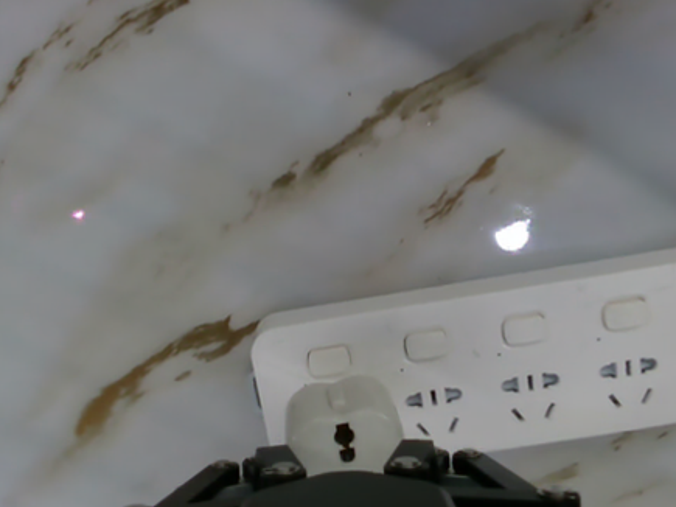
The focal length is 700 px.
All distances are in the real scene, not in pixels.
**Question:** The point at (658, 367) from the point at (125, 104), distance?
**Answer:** 256 millimeters

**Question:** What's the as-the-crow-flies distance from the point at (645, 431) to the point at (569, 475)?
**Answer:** 43 millimeters

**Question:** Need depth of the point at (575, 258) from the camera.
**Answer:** 320 millimeters

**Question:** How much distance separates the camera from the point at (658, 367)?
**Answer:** 301 millimeters

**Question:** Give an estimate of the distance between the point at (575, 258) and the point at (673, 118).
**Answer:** 73 millimeters

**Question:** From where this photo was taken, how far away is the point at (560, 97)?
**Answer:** 304 millimeters

